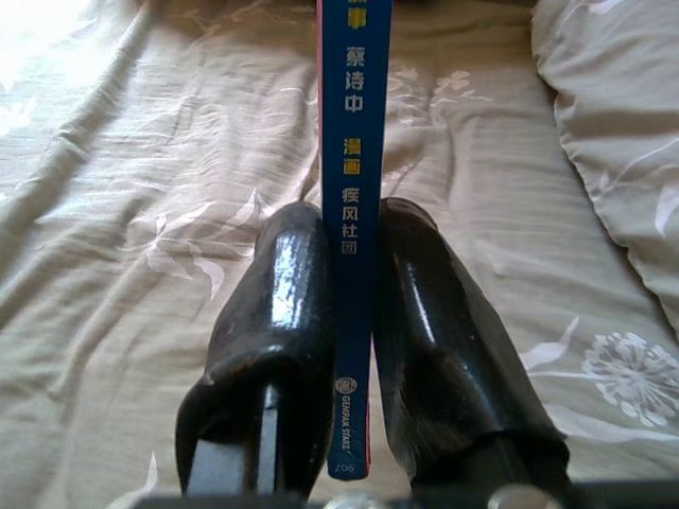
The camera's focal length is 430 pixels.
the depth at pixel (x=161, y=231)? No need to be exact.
Approx. 35cm
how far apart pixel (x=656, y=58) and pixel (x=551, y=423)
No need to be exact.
Approx. 40cm
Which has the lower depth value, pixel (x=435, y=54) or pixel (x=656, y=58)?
Pixel (x=656, y=58)
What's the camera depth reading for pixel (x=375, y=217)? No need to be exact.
Approx. 8cm
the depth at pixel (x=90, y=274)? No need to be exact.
Approx. 32cm
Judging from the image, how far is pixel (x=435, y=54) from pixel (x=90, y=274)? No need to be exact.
Approx. 44cm
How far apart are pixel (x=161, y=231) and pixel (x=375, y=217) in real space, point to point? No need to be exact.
Approx. 31cm
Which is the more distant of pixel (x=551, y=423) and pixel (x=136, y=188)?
Pixel (x=136, y=188)
